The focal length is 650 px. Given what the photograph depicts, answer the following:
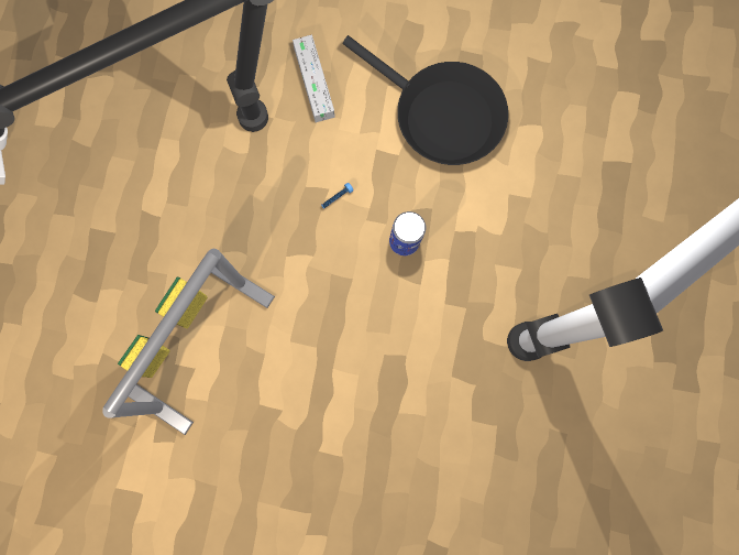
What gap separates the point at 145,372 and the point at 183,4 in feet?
2.014

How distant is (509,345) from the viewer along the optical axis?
1.365 meters

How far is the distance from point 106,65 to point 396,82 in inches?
25.25

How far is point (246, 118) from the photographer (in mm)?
1417

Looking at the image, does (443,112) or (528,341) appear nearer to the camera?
(528,341)

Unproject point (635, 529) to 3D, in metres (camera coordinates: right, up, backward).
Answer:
(0.523, -0.497, -1.329)

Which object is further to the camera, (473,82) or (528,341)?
(473,82)

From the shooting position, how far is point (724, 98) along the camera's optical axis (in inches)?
59.04

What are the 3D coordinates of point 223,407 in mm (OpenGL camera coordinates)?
(-305, -272, -1343)

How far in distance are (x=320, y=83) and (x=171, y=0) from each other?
42.7 cm

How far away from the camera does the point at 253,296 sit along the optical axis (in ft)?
4.511

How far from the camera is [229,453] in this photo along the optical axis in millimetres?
1327

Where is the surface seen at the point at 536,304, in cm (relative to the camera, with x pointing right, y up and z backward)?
(35.0, -5.7, -140.4)

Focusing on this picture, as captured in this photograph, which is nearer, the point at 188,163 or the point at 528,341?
the point at 528,341

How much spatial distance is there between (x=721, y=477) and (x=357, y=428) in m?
0.731

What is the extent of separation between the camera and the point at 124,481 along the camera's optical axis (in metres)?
1.310

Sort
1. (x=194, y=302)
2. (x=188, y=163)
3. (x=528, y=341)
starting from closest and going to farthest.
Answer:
1. (x=194, y=302)
2. (x=528, y=341)
3. (x=188, y=163)

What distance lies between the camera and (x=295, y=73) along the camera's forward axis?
1482 millimetres

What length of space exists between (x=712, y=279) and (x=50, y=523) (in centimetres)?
146.7

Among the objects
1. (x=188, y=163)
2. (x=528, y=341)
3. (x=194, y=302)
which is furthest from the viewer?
(x=188, y=163)

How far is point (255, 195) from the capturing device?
1.427 meters

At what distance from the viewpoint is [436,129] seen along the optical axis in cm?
146.3

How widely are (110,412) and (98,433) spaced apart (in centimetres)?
32.6
